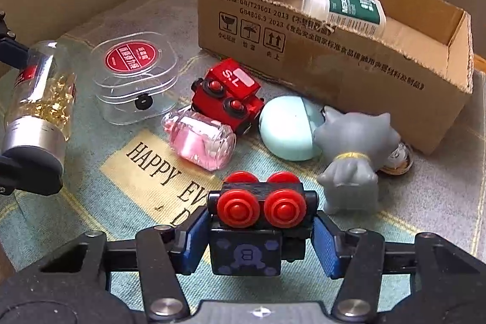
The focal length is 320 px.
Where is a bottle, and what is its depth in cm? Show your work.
Location: (207, 142)
Opposite edges: (187, 159), (206, 116)
Size in the image = √((206 − 187)² + (159 − 116)²) = 47 px
Actual size ≈ 3.2 cm
Depth = focal length × actual size ÷ size in the image = 320 × 3.2 ÷ 47 = 21.8 cm
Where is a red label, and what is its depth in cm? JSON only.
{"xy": [128, 56], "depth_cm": 23.5}
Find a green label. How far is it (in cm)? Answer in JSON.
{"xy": [344, 2], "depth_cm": 29.4}
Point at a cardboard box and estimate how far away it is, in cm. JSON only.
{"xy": [412, 71], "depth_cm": 20.8}
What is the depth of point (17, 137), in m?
0.126
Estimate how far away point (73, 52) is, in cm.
29.7
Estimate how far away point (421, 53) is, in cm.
34.8
